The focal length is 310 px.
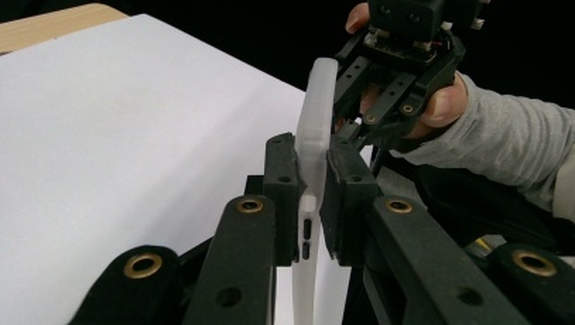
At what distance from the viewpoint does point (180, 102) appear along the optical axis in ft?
1.439

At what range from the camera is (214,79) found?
0.508 meters

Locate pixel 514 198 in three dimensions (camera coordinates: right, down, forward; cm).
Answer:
(37.7, 6.0, 50.4)

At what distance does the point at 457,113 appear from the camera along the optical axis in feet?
0.898

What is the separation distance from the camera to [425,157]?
1.099ft

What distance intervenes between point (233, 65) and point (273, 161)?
0.506 meters

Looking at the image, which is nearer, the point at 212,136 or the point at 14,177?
the point at 14,177

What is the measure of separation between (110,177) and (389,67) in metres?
0.291

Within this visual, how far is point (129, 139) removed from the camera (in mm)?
362

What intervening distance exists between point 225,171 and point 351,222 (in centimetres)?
31.2

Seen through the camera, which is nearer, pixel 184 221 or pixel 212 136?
pixel 184 221

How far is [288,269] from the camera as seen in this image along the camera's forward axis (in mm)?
317

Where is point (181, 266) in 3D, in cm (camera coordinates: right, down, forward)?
(-2.1, 2.1, 6.2)

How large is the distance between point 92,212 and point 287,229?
27.6 cm

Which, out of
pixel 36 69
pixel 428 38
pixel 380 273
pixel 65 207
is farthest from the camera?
pixel 36 69

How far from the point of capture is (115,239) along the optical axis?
0.910ft

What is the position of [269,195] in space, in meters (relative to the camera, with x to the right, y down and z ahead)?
(-0.005, 0.009, 0.082)

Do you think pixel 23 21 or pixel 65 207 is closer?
pixel 65 207

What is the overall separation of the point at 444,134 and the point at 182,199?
11.01 inches

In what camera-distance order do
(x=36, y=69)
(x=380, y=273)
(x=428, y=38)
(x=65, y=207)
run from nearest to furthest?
(x=380, y=273) → (x=428, y=38) → (x=65, y=207) → (x=36, y=69)

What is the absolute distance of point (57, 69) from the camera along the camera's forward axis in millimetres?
397

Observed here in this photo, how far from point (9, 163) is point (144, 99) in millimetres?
169

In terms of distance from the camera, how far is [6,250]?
24.2cm
